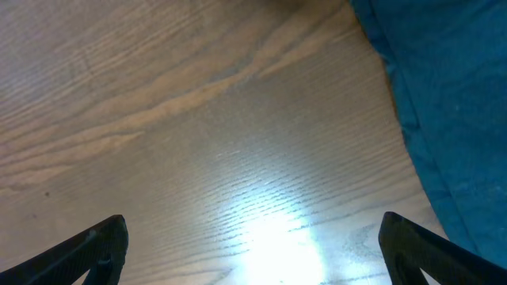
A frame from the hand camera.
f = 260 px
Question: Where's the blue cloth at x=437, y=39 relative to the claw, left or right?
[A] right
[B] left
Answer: A

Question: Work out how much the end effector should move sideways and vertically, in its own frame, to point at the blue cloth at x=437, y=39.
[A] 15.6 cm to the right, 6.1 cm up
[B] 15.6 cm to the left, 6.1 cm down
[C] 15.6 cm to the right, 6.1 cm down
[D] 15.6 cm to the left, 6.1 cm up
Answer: A

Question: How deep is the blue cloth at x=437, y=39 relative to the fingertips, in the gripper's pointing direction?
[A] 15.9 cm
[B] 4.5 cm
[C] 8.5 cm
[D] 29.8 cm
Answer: A

